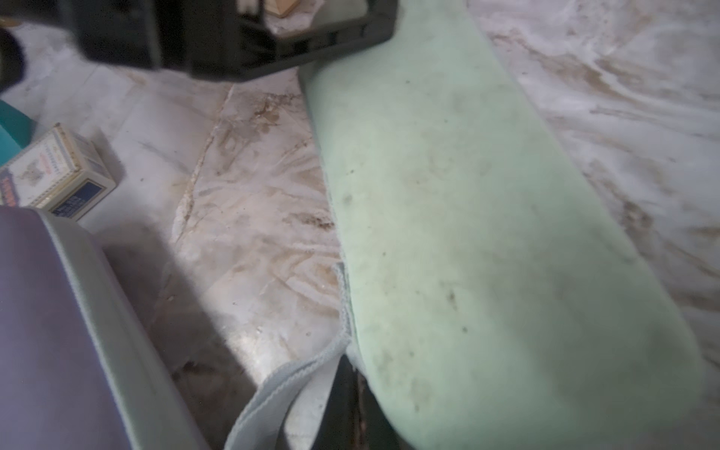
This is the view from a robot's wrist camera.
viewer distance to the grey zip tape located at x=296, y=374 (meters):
0.097
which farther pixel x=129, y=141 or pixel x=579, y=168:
pixel x=129, y=141
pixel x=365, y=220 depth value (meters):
0.099
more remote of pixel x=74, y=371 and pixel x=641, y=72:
pixel x=641, y=72
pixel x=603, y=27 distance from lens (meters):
0.142
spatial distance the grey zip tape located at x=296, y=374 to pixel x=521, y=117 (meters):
0.145
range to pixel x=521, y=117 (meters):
0.120
